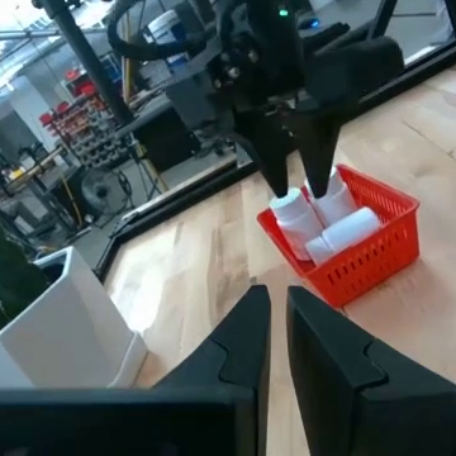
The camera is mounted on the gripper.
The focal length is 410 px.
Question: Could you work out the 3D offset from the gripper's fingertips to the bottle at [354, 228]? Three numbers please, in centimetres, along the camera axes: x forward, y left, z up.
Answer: [28.0, -9.8, 2.2]

